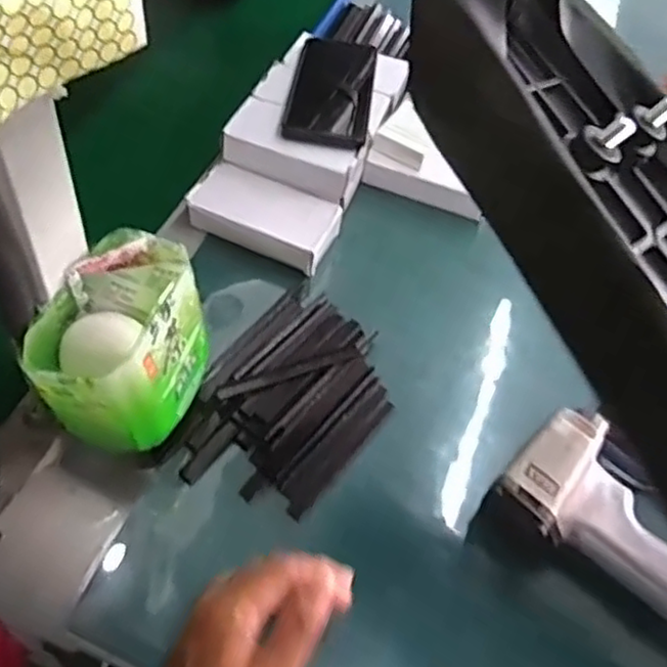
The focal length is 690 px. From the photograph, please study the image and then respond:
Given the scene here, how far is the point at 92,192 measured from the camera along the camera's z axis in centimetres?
106.8

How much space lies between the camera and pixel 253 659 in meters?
0.37

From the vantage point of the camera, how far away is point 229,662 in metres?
0.37

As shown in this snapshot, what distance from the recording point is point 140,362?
39.3 cm

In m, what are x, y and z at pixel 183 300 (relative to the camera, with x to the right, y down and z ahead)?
(-0.093, -0.024, 0.425)

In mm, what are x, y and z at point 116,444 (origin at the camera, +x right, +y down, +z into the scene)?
(-133, 62, 434)

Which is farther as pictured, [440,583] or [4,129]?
[440,583]

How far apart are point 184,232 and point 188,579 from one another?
28.7cm

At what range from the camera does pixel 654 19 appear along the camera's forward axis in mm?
969

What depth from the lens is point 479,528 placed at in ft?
1.73

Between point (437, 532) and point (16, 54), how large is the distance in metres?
0.42

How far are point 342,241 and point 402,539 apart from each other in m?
0.25

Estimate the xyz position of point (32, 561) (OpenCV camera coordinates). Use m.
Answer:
(-0.224, 0.161, 0.541)

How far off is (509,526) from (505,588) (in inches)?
1.56

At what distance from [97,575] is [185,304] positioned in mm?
175

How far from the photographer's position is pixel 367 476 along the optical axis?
0.56 m

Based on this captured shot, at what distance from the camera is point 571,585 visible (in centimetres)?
49.2

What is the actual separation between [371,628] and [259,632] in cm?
18.9

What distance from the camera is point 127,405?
400mm
